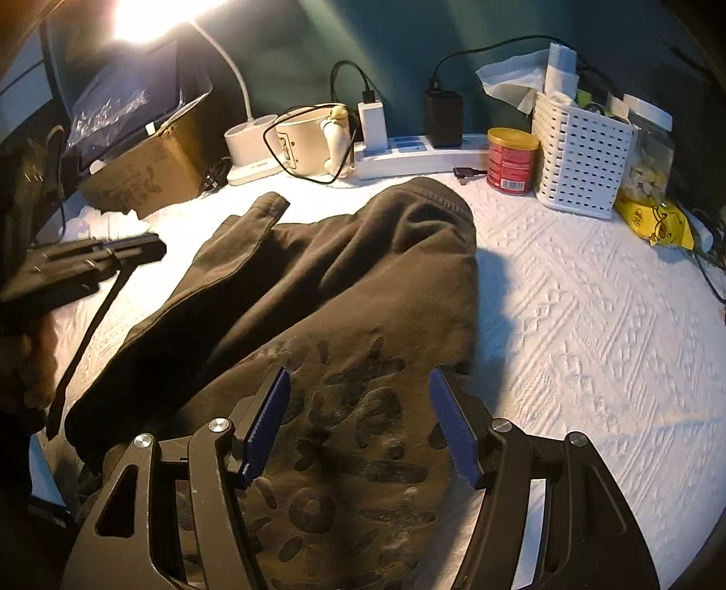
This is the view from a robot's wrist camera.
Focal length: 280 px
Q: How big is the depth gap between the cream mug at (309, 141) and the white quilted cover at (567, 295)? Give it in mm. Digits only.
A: 133
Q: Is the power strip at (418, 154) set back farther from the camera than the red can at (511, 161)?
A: Yes.
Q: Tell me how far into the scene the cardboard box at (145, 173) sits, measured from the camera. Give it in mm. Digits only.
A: 310
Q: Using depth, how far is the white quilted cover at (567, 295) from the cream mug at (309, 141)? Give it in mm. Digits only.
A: 319
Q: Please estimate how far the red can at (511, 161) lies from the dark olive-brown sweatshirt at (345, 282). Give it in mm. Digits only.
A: 213
